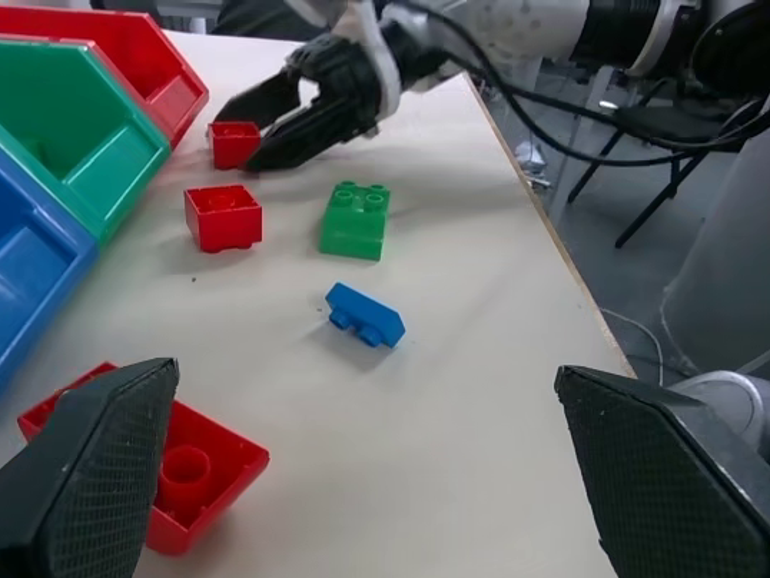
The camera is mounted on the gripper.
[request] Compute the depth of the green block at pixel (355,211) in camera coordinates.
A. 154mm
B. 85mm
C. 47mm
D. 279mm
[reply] D
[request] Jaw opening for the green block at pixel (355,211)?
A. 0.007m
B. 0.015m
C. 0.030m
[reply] C
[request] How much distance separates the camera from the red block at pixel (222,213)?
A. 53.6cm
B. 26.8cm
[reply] B
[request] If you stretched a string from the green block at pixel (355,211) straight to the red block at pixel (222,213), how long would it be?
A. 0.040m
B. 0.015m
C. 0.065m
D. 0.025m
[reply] C
